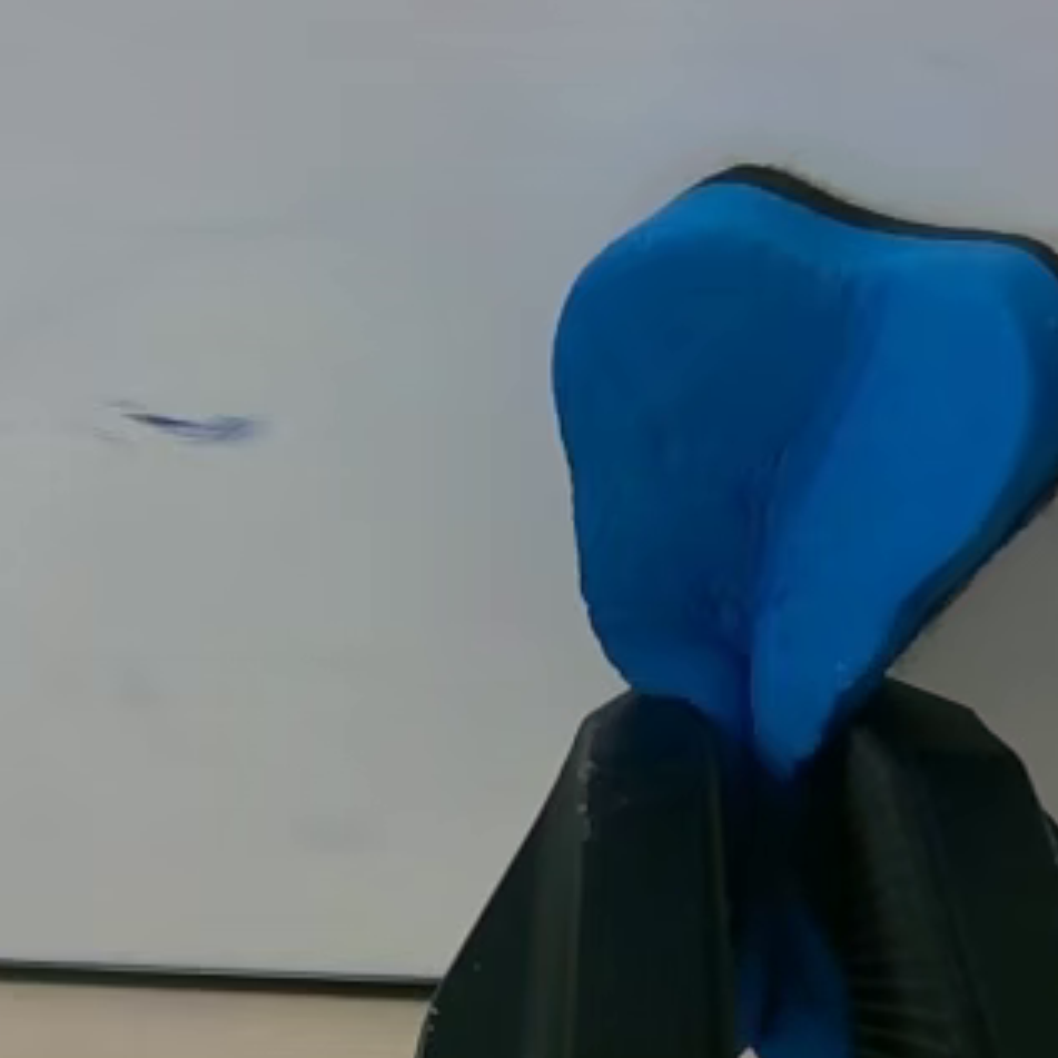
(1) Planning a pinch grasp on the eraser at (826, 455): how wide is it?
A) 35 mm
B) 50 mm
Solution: A
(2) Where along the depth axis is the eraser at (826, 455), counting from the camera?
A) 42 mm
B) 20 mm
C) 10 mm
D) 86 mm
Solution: D
